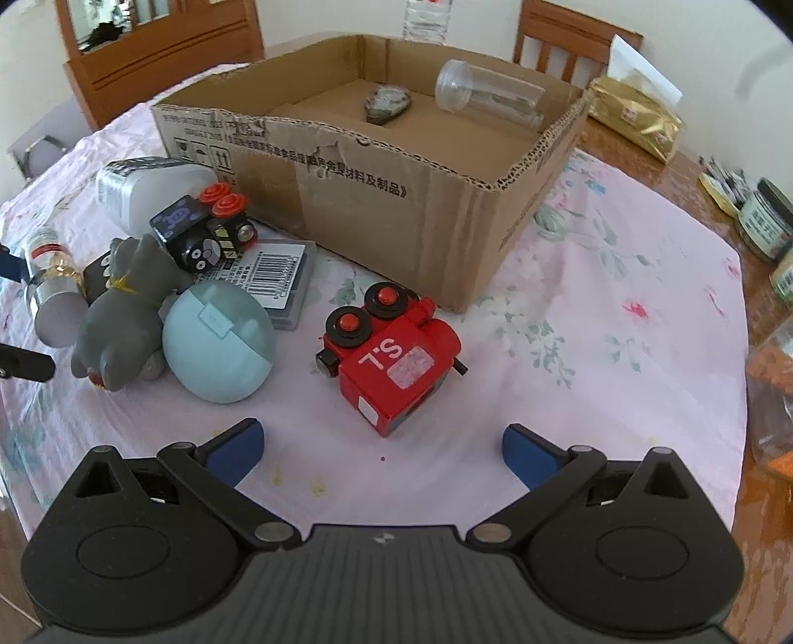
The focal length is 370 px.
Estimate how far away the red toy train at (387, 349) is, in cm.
14.4
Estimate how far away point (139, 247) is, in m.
0.139
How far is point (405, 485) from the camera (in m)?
0.138
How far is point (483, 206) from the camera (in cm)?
12.1
